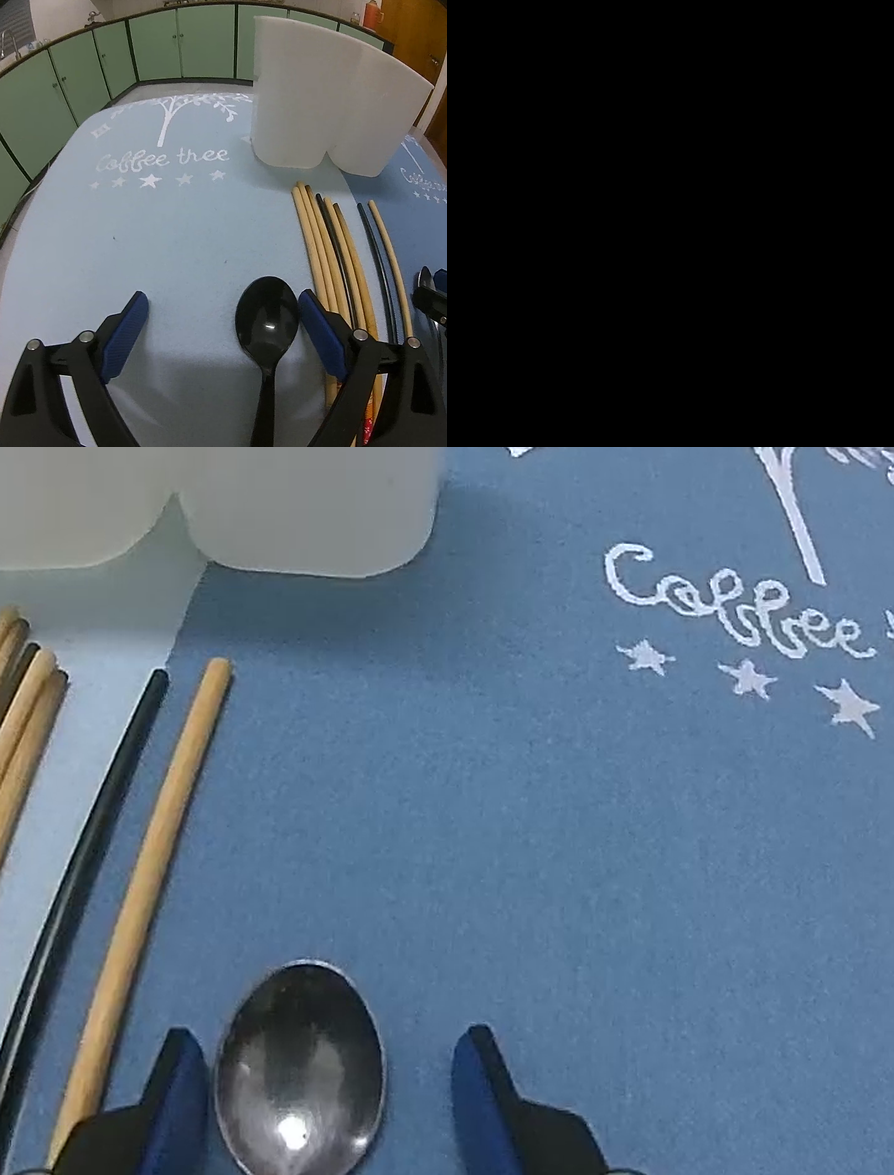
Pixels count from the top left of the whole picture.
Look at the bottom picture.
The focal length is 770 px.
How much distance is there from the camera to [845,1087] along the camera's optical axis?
0.124 meters

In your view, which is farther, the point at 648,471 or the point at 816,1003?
the point at 648,471

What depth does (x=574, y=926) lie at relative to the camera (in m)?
0.139

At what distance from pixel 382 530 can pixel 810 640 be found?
0.375 feet

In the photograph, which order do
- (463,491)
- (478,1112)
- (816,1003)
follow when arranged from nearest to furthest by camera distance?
(478,1112) < (816,1003) < (463,491)

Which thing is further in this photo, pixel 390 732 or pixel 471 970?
pixel 390 732

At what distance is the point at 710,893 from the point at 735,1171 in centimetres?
5.3

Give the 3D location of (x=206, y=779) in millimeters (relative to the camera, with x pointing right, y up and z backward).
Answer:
(-49, 7, -151)

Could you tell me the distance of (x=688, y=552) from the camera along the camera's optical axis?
0.648 feet

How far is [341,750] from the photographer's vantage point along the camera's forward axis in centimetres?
15.6

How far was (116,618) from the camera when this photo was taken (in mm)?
176

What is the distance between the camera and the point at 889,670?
0.592ft

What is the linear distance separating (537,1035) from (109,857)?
3.52 inches

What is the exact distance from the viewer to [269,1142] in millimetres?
110

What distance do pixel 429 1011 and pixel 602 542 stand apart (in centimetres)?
13.5

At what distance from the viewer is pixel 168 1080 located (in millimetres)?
97

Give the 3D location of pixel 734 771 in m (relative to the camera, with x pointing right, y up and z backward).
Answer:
(0.064, 0.009, -0.159)
